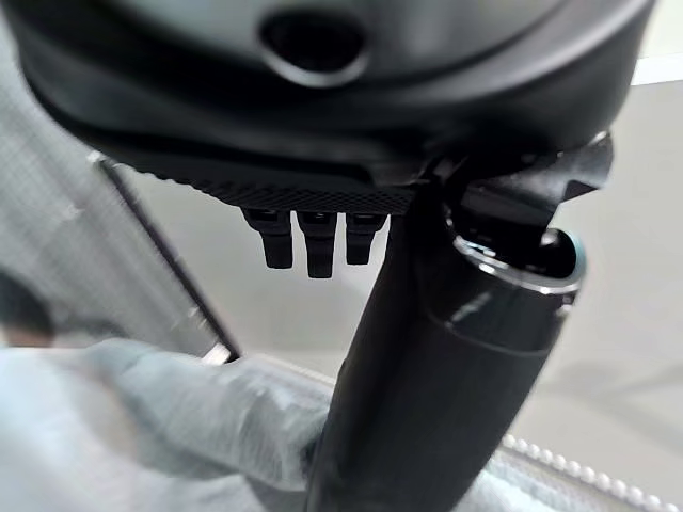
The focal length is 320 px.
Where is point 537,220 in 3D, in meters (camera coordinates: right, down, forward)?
(0.036, -0.010, 0.065)

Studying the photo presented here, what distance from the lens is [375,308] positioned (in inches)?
3.25

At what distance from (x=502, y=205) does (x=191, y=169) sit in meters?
0.06

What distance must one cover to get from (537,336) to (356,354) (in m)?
0.04

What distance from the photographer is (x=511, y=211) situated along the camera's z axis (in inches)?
2.53

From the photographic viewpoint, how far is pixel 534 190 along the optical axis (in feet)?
0.20

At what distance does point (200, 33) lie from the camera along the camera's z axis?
0.04m

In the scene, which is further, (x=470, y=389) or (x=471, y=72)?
(x=470, y=389)

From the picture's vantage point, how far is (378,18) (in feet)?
0.15

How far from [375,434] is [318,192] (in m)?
0.07

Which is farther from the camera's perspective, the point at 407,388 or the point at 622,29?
the point at 407,388

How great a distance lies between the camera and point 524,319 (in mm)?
64

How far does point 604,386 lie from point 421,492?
392mm

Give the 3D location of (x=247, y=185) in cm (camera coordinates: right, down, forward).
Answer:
(-2.4, -1.8, 6.9)

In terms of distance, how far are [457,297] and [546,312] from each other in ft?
0.06

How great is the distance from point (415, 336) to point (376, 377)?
1.9 cm

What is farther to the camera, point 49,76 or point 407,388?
point 407,388

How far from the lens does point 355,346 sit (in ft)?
0.30

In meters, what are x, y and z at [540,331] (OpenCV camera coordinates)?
(0.037, 0.013, 0.066)

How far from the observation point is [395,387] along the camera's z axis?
79 mm

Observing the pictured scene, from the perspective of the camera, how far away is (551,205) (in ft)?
0.21
